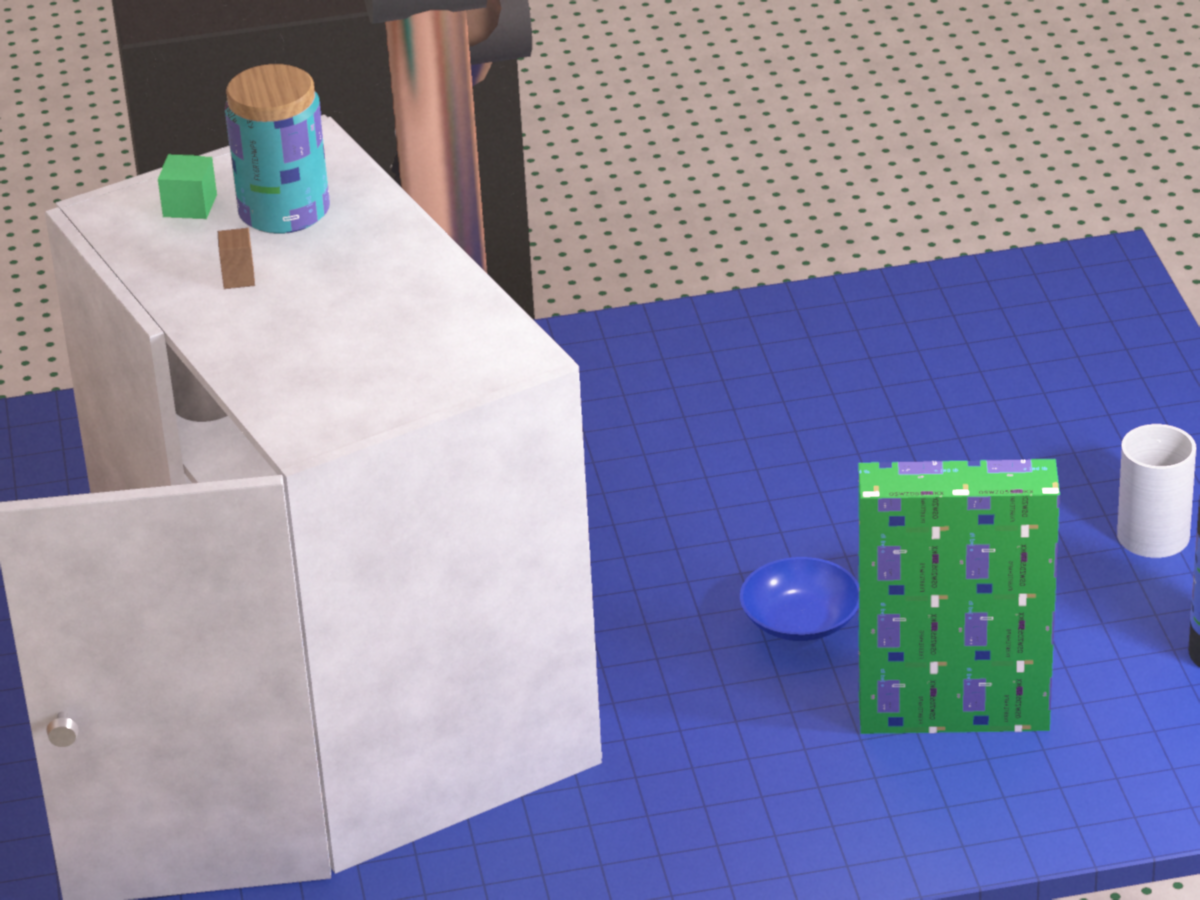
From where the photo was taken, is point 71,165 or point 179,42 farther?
point 71,165

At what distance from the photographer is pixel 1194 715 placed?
3.435 meters

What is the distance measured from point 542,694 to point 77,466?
738 millimetres

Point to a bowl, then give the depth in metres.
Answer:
(800,598), 3.594 metres

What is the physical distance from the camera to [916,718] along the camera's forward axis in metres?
3.420

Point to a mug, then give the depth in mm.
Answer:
(1156,490), 3576 mm

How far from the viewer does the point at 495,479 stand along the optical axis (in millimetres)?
3160

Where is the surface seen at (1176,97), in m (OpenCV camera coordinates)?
(0.929, -0.568, 5.811)

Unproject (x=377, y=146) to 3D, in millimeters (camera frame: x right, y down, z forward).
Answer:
(-302, -412, 4891)

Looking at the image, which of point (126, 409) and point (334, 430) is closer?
point (334, 430)

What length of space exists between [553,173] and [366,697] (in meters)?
2.583

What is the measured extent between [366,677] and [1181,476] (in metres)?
0.883

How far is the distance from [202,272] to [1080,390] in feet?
3.443

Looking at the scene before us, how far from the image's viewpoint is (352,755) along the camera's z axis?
3247 millimetres

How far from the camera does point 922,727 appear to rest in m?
3.427

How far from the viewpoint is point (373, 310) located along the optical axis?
3.229m

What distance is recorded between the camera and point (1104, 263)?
4.047 m

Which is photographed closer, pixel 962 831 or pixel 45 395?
pixel 962 831

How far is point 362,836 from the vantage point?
3.307 metres
